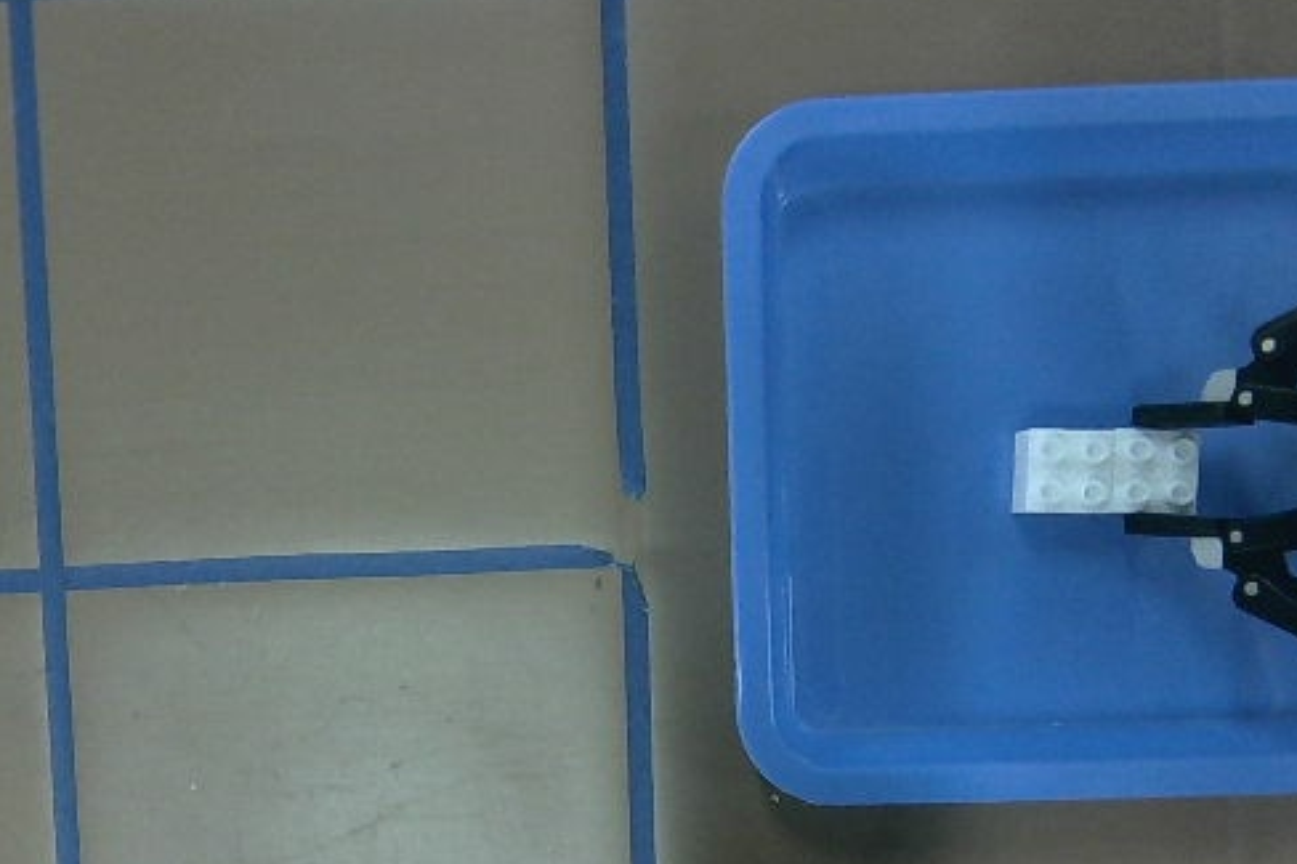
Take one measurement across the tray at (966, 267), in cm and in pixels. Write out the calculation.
True span ≈ 26.1 cm
Opposite edges: (1065, 92), (1092, 796)
Span in the image = √((1092 − 1065)² + (796 − 92)²) = 705 px
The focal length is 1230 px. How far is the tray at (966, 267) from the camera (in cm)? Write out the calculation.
Depth = focal length × true span / span in the image = 1230 × 26.1 / 705 = 45.5 cm
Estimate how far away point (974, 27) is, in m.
0.486
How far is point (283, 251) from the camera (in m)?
0.503
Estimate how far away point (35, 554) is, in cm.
51.2
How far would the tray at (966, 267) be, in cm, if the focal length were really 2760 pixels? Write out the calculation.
Depth = focal length × true span / span in the image = 2760 × 26.1 / 705 = 102.2 cm
